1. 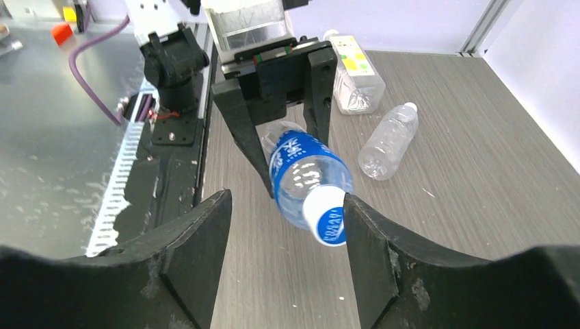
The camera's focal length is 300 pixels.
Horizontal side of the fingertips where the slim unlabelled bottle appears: right
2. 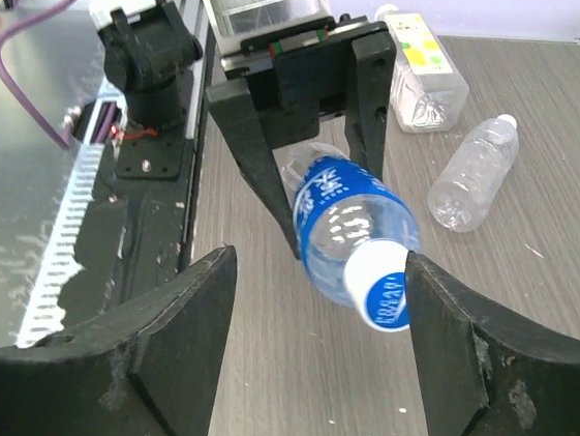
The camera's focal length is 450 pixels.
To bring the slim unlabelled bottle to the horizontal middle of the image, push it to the left.
